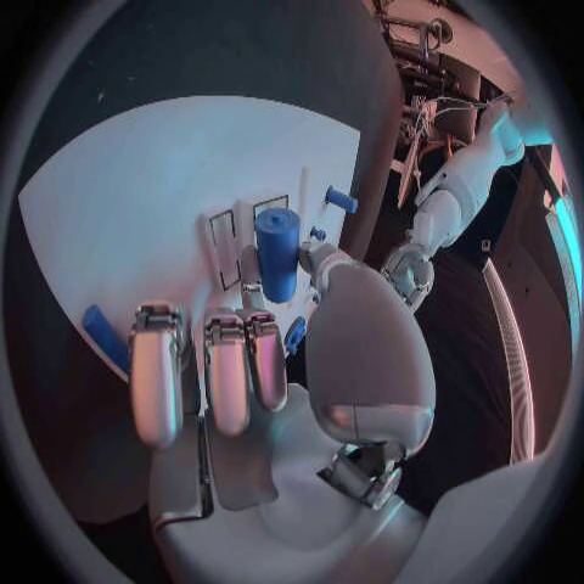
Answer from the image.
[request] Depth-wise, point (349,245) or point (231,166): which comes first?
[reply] Point (231,166).
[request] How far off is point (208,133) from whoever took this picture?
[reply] Around 8 cm.
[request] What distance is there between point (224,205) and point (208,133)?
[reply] Around 5 cm.
